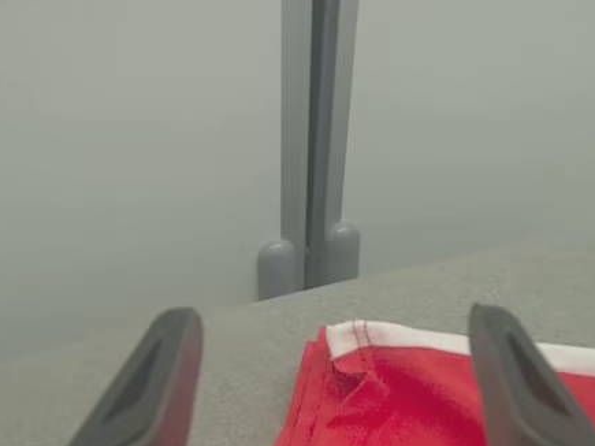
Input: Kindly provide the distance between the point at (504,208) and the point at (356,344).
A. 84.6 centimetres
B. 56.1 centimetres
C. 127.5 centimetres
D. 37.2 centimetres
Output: B. 56.1 centimetres
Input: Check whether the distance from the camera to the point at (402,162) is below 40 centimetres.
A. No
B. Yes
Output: A. No
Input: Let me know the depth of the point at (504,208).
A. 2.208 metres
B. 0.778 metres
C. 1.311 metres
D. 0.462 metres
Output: B. 0.778 metres
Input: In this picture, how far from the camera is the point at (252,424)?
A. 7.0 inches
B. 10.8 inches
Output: B. 10.8 inches
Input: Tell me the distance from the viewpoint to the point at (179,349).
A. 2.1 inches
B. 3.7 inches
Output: B. 3.7 inches
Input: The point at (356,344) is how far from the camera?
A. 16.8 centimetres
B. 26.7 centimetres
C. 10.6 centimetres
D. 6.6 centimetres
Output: B. 26.7 centimetres
